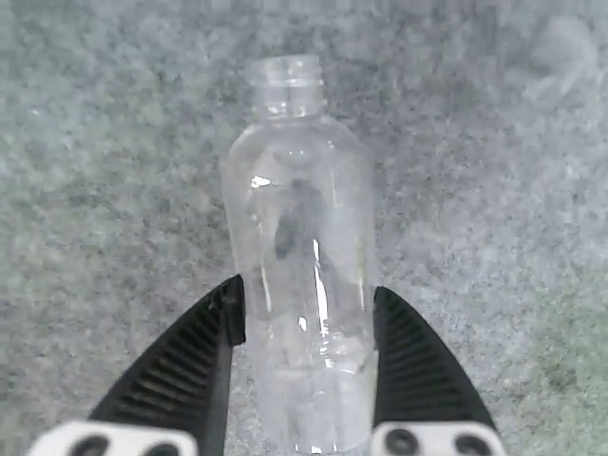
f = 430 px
which farther pixel (100, 108) vs pixel (503, 274) - pixel (503, 274)
pixel (170, 73) depth - 4.8 inches
camera range to pixel (252, 31) - 4.8 inches
depth at pixel (31, 435) - 6.1 inches
